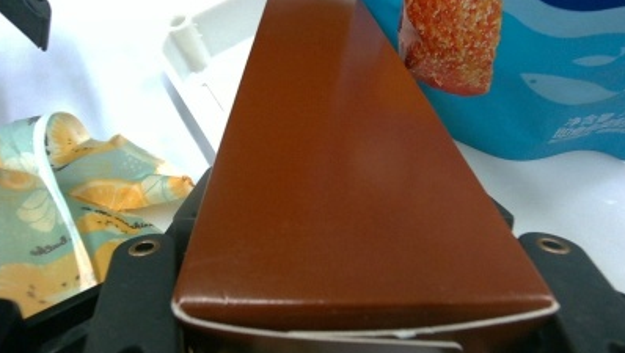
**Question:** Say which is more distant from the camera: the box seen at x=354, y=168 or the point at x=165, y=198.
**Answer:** the point at x=165, y=198

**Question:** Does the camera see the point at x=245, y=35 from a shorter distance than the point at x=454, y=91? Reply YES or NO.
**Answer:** NO

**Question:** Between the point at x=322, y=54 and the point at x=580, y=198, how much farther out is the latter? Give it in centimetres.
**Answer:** 2.9 centimeters

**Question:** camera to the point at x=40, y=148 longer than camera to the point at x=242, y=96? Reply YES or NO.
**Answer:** YES

